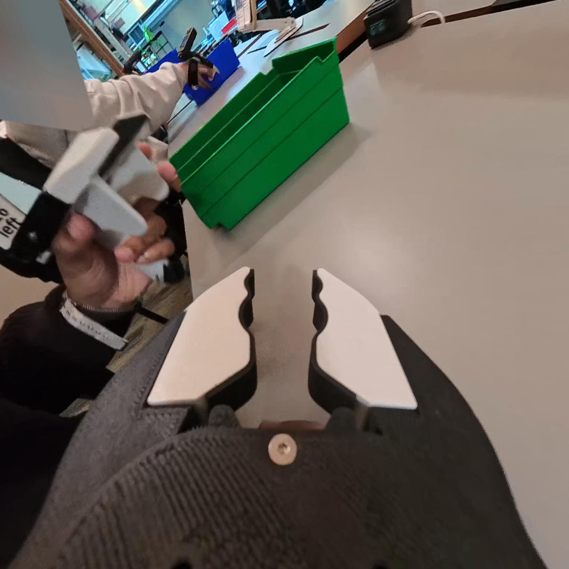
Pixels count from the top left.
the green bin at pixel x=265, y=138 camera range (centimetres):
33.9
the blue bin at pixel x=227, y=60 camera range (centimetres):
108.2
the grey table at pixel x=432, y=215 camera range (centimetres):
21.6
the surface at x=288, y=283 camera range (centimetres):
26.5
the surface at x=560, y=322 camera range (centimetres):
13.6
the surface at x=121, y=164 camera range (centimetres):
20.5
